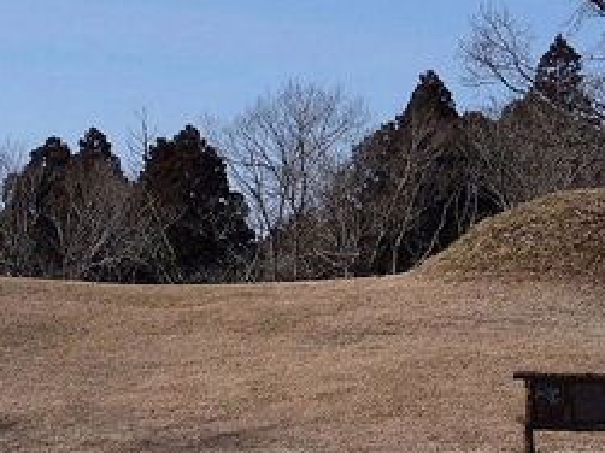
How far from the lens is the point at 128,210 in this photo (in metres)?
61.8

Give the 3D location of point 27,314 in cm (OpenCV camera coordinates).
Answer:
(-460, 148, 2959)

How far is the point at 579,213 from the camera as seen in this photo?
3325 centimetres

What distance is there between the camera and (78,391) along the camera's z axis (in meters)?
24.7

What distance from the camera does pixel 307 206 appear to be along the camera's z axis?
63.5 metres

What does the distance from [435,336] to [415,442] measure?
6472 millimetres

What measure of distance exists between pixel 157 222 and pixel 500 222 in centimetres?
3023

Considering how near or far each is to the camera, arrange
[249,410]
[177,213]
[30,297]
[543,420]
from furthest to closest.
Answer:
1. [177,213]
2. [30,297]
3. [249,410]
4. [543,420]

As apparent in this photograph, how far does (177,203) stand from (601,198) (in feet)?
102

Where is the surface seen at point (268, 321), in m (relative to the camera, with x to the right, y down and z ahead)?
(-0.55, 1.54, 28.83)

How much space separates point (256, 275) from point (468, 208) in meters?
7.83

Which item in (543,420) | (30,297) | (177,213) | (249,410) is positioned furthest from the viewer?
(177,213)

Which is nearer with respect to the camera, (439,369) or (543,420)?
(543,420)

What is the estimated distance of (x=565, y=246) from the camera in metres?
32.1

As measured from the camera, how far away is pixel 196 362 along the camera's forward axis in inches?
1044

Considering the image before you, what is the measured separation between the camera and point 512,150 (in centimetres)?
6223

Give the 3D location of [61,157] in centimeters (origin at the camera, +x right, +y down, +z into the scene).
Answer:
(-928, -264, 6804)

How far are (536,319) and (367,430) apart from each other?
730 cm

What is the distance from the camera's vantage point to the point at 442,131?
63.3 m

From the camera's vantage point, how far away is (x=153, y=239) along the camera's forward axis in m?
62.2

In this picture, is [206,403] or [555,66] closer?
[206,403]

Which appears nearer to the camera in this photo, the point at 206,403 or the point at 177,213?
the point at 206,403

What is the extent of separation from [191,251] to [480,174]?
1065cm
